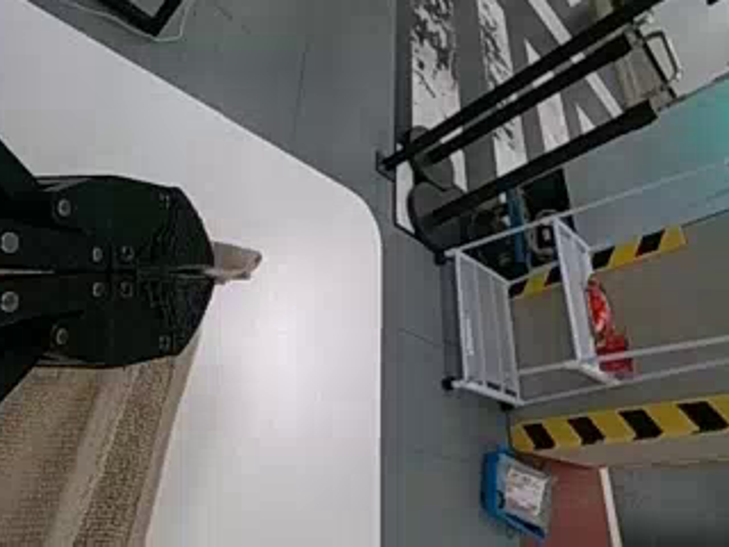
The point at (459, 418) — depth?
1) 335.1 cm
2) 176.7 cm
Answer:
2
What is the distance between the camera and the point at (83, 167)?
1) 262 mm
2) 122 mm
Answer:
1
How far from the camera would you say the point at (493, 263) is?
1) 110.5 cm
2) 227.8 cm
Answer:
2
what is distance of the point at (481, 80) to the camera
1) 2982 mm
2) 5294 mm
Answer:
1
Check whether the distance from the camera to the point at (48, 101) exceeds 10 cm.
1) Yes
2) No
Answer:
1
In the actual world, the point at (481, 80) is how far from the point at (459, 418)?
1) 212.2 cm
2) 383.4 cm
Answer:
1
